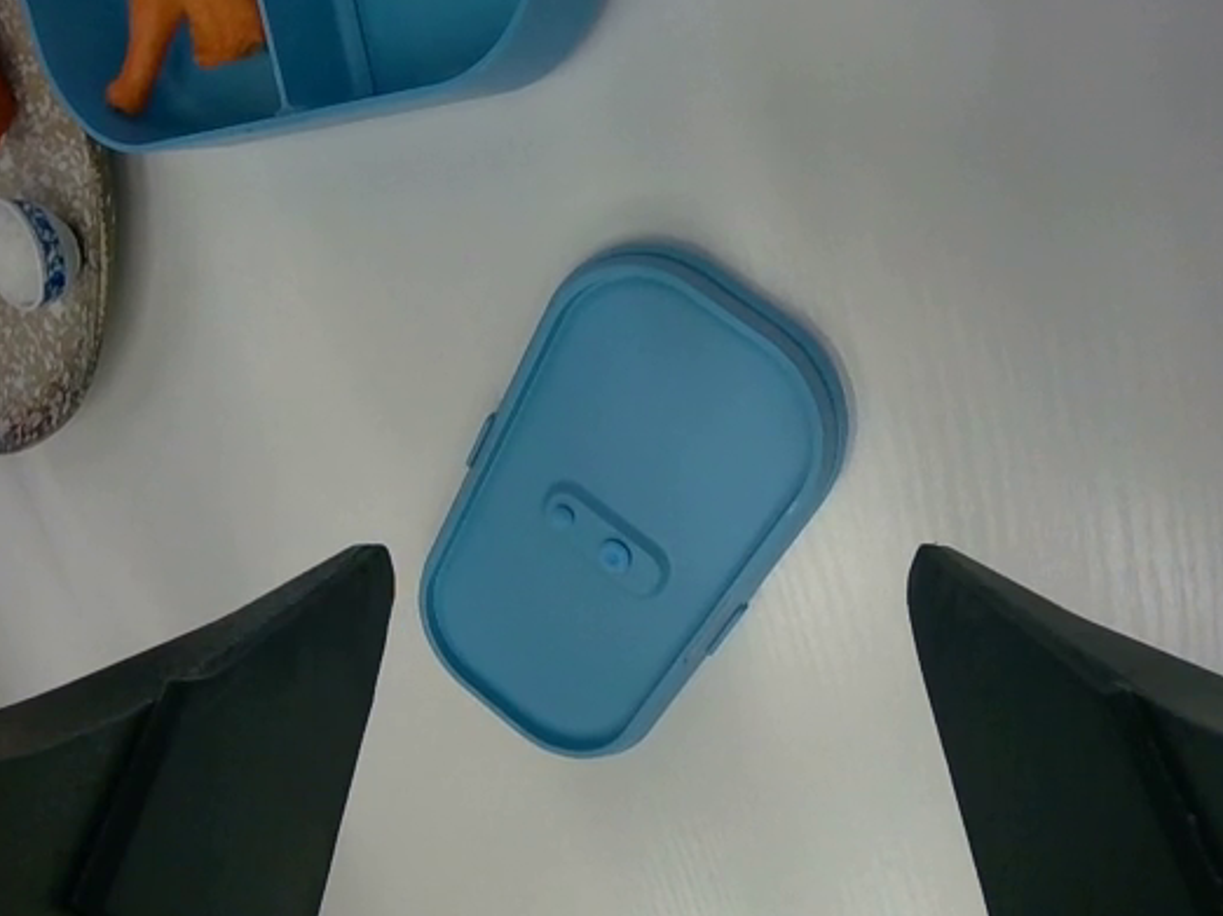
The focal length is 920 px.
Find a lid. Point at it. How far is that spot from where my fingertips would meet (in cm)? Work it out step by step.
Where the fingertips would meet: at (647, 565), depth ≈ 14.9 cm
Lid: at (661, 446), depth ≈ 27.7 cm
Forward = object depth - fingertip depth = 27.7 - 14.9 = 12.8 cm
Right of the fingertips ≈ 0.3 cm
Down from the fingertips ≈ -1.9 cm
Distance = √(forward² + right² + down²) = √(12.8² + 0.3² + (-1.9)²) = 12.9 cm
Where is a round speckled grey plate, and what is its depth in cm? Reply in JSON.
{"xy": [17, 387], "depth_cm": 40.5}
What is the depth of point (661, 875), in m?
0.345
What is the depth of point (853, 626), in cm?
27.7
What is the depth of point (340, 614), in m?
0.126
